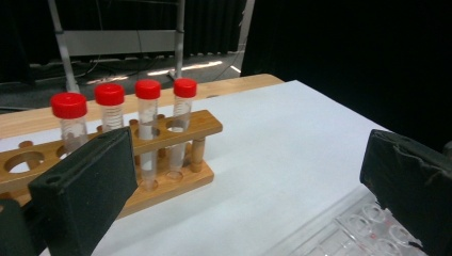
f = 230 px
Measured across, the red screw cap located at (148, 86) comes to 20 mm.
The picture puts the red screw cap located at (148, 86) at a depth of 192 mm.
